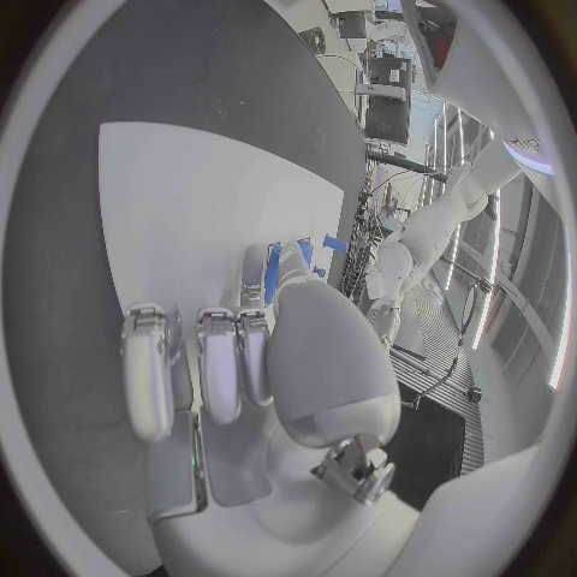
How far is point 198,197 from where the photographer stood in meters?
0.088

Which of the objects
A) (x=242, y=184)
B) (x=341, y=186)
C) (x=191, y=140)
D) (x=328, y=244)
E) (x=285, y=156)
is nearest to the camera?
(x=191, y=140)

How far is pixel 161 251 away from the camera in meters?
0.078

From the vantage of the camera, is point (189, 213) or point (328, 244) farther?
point (328, 244)

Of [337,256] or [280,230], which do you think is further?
[337,256]

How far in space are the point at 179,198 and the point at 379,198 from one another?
982 mm

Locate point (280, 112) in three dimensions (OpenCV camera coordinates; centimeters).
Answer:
(-0.3, -13.1, 11.8)

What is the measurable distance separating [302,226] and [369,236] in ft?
2.059

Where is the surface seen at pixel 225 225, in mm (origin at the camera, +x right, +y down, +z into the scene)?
(-42, -37, 111)

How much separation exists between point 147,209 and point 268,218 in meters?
0.103

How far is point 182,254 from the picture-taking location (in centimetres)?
8.9

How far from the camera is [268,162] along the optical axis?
0.127m

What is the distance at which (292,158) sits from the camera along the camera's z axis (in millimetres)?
153

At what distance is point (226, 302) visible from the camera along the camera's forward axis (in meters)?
0.131

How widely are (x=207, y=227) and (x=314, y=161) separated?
16.7 cm

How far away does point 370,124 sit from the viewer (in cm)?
87.1

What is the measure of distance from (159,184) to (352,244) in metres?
0.644

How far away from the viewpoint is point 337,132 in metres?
0.226

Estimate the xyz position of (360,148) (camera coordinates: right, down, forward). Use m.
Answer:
(0.220, -0.321, 0.370)

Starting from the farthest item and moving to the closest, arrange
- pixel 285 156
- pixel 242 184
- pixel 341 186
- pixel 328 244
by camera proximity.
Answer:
1. pixel 341 186
2. pixel 328 244
3. pixel 285 156
4. pixel 242 184

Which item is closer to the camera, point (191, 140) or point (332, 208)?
point (191, 140)

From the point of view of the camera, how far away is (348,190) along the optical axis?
0.363 metres

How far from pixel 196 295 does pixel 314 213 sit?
184 mm
